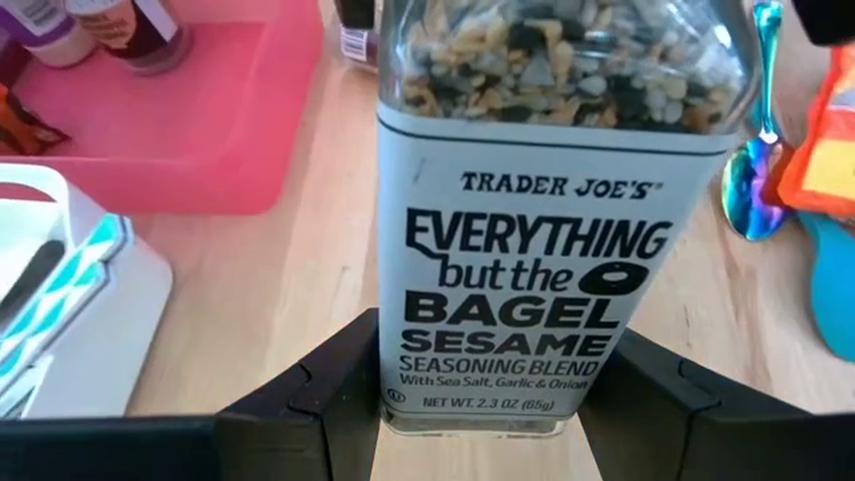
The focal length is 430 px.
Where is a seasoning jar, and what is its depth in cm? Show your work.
Location: (555, 201)
Edges: (380, 218), (687, 218)
Size in pixels = 687 - 380 = 307 px
Physical size ≈ 4.0 cm
Depth = focal length * physical size / size in pixels = 430 * 4.0 / 307 = 5.6 cm
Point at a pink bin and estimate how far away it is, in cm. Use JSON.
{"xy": [201, 134], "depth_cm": 29.3}
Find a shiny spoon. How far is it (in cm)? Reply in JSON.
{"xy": [752, 169], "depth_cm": 22.2}
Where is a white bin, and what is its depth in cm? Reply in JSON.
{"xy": [74, 301], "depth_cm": 16.4}
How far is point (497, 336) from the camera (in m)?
0.071
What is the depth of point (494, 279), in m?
0.062
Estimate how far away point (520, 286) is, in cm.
6.3
